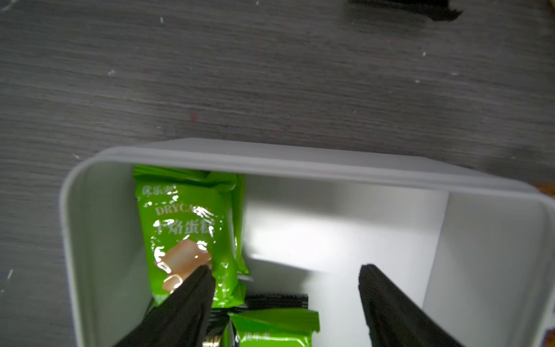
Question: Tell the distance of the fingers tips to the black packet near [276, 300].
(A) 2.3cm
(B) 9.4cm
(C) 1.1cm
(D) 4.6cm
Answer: D

